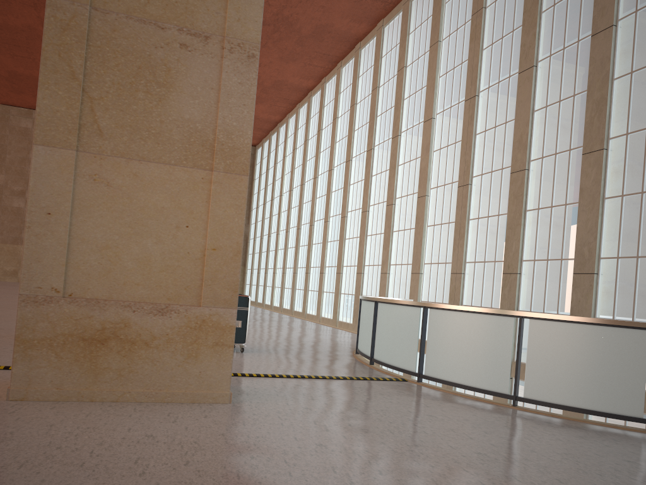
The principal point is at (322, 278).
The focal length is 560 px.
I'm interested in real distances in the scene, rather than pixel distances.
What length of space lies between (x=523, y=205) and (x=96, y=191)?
48.1 ft

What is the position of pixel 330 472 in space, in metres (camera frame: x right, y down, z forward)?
(0.08, 1.99, 5.76)

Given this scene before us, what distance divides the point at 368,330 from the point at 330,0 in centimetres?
2210

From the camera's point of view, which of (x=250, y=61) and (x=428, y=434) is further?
(x=250, y=61)

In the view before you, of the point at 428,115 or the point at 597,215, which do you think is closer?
the point at 597,215

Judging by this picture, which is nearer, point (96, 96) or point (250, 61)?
point (96, 96)

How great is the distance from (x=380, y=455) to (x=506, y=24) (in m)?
19.2

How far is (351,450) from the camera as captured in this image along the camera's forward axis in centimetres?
659

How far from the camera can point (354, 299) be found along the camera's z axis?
1272 inches

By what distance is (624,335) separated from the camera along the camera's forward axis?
9303mm

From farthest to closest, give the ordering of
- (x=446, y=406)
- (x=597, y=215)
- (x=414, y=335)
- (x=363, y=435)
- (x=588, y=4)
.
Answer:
(x=588, y=4) → (x=597, y=215) → (x=414, y=335) → (x=446, y=406) → (x=363, y=435)

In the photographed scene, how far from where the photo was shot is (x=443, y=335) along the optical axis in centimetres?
1168

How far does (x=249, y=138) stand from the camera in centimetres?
867

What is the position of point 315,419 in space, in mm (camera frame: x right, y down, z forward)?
(-104, 2013, 8008)

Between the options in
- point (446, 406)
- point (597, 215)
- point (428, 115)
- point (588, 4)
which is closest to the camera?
point (446, 406)

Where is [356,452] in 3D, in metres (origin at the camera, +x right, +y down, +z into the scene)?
(0.39, 2.03, 6.54)

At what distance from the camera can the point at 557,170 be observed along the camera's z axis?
17.5 m

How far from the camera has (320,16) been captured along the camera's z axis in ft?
104

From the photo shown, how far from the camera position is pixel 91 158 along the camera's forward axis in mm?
7957

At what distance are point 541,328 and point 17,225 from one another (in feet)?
188

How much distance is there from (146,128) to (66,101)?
3.60 feet

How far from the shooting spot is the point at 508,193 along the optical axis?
19.7 metres

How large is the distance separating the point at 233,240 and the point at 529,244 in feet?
42.1
